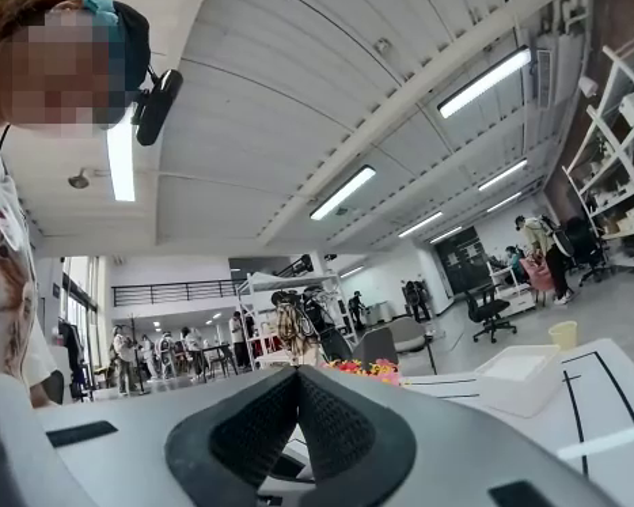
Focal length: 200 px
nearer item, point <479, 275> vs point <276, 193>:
point <276, 193>
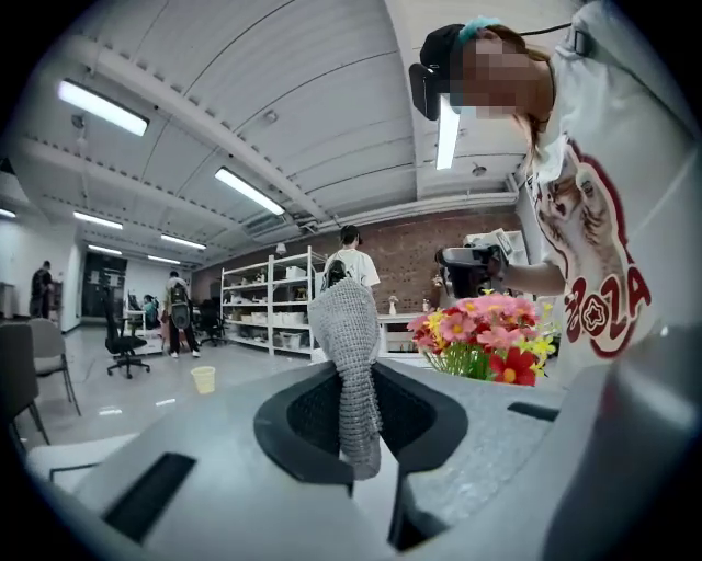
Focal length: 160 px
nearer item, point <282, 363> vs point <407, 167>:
point <407, 167>
